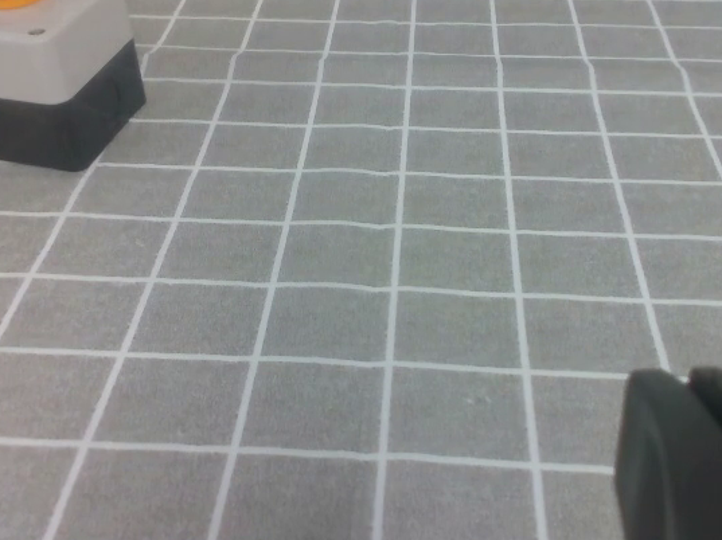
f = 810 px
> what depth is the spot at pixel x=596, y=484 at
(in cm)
24.6 centimetres
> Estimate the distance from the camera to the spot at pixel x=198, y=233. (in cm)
34.1 centimetres
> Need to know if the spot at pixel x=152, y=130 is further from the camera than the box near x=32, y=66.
Yep
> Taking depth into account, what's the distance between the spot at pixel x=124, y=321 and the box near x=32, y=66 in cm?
12.0 centimetres
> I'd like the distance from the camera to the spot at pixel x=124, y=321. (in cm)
30.4 centimetres
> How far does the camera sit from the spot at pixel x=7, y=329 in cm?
30.2 centimetres
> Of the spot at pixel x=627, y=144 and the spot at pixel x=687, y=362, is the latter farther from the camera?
Nope
